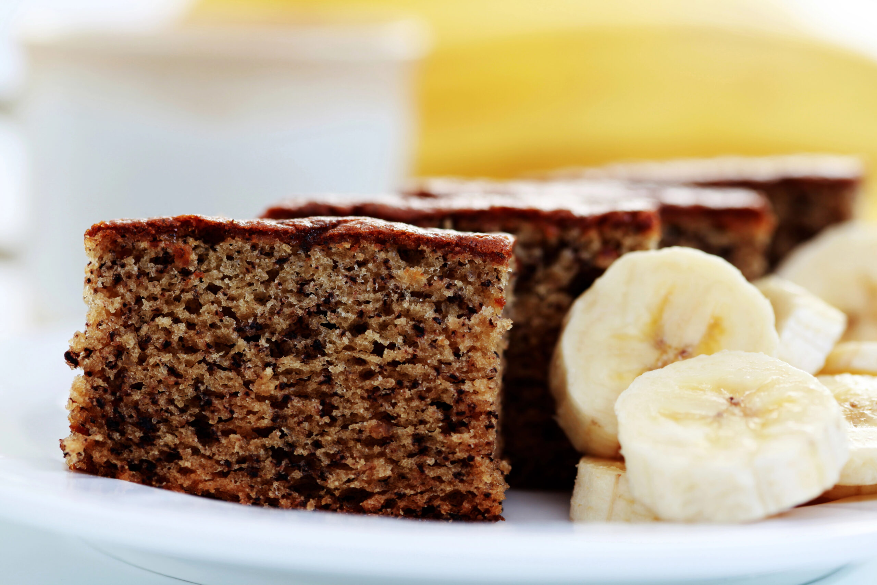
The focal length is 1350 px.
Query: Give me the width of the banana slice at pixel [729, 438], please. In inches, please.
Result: roughly 1.1in
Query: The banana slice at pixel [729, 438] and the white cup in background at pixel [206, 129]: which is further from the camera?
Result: The white cup in background is the farther one.
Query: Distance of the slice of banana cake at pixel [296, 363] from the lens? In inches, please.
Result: I'd estimate 7.2in.
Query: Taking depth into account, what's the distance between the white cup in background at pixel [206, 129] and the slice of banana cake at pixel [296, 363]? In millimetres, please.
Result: Just about 168mm.
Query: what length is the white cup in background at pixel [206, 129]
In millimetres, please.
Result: I'd put the white cup in background at pixel [206, 129] at 98mm.
